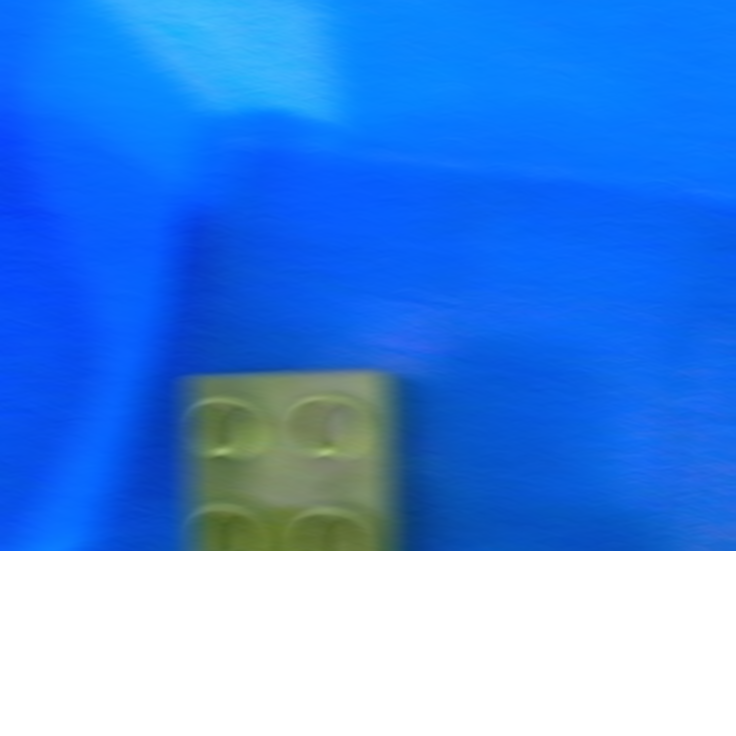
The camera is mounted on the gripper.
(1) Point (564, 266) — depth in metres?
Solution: approximately 0.125 metres
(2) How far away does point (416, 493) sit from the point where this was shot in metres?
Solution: approximately 0.118 metres
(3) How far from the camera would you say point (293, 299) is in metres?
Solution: approximately 0.132 metres
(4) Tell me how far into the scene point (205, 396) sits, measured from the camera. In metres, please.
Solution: approximately 0.108 metres
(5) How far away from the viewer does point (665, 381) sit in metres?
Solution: approximately 0.117 metres
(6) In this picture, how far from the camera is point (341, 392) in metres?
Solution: approximately 0.105 metres
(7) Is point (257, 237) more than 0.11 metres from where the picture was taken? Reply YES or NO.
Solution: YES
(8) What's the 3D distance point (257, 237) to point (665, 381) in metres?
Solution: approximately 0.073 metres
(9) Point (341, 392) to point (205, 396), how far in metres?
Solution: approximately 0.021 metres
